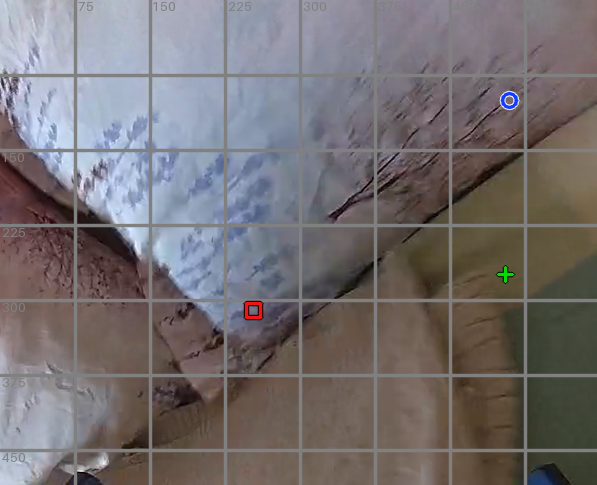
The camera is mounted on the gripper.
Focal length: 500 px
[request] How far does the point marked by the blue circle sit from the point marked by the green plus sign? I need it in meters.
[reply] 0.075
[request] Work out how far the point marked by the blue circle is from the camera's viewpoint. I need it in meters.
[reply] 0.194
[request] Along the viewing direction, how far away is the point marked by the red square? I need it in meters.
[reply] 0.291
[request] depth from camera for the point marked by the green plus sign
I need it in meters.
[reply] 0.183
